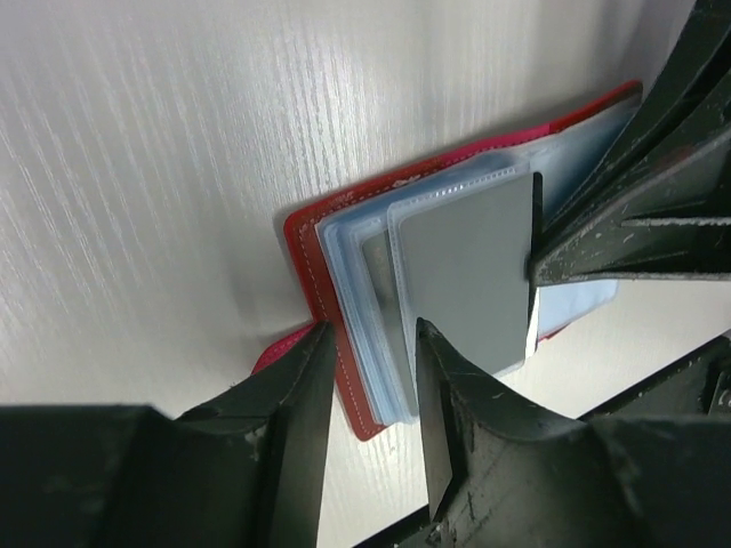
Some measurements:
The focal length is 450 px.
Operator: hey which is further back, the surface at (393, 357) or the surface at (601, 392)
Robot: Probably the surface at (601, 392).
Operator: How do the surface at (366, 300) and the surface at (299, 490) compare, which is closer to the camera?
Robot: The surface at (299, 490), I think.
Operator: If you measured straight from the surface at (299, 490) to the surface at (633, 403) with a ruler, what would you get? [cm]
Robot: I get 29 cm.
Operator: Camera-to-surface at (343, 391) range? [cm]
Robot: Somewhere near 17 cm.
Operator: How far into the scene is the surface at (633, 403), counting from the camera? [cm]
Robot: Close to 30 cm.
